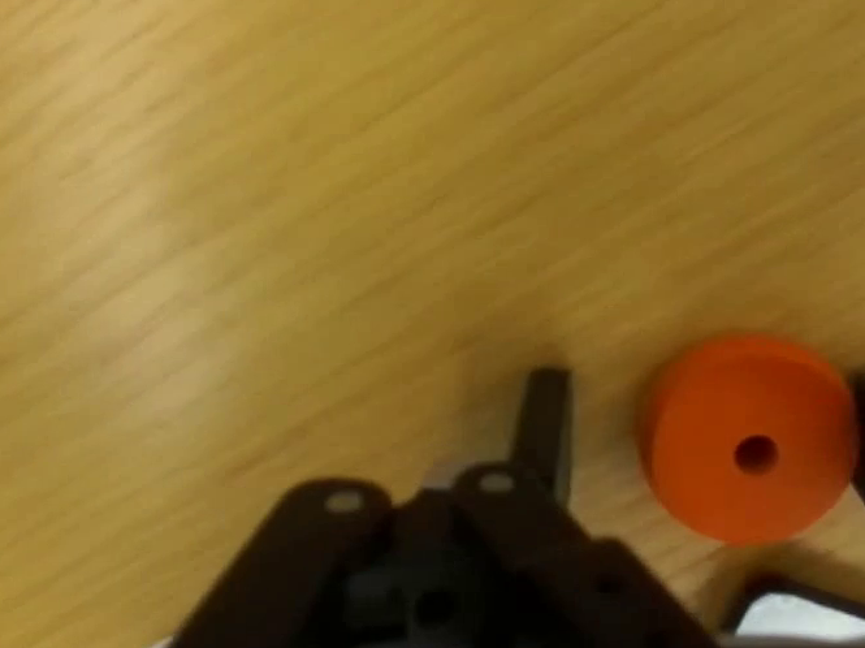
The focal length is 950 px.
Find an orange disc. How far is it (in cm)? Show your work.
Location: (748, 422)
Opposite edges: (640, 439), (856, 439)
Span in pixels = 856 - 640 = 216 px
Real span ~ 3.6 cm
Depth = focal length * real span / span in pixels = 950 * 3.6 / 216 = 15.8 cm
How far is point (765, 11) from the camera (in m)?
0.145
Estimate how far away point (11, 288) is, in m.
0.156
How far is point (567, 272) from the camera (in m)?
0.158
